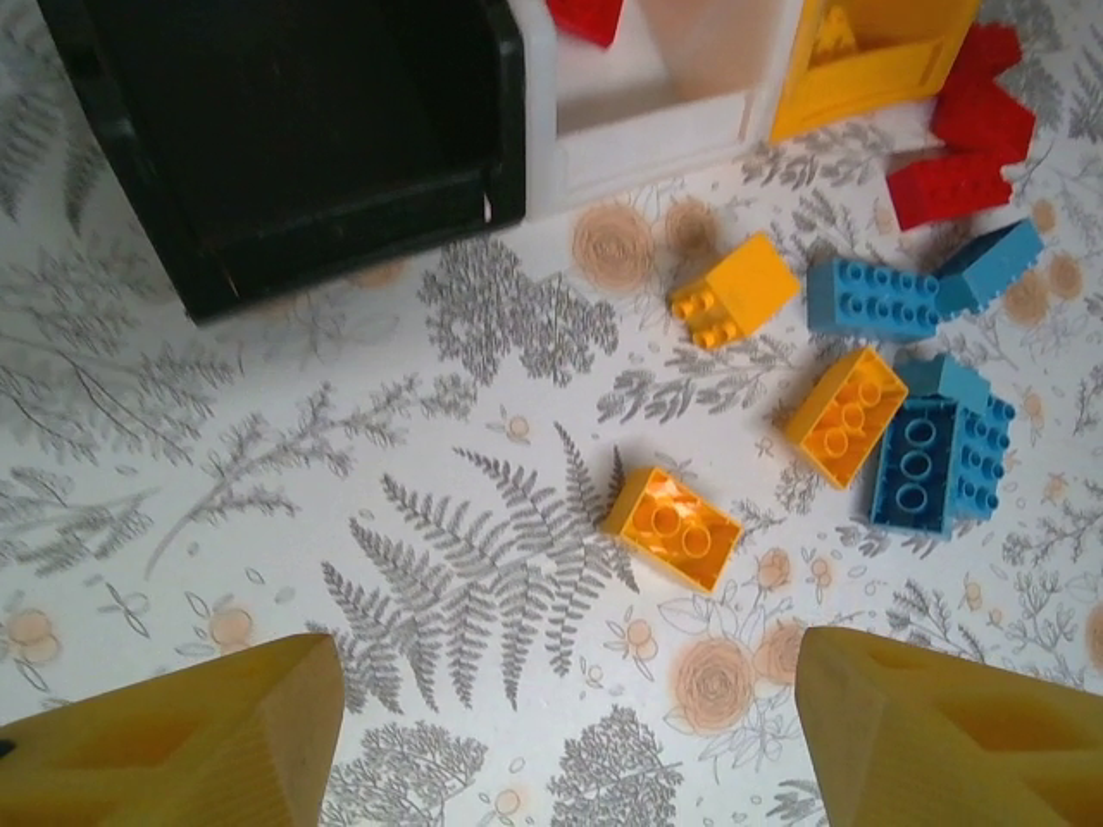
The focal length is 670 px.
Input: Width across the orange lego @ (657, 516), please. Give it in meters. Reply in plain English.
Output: Probably around 0.030 m.
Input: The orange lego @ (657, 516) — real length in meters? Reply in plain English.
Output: Roughly 0.051 m at its longest.
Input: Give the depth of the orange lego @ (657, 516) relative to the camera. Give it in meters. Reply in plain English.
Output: Around 0.271 m.
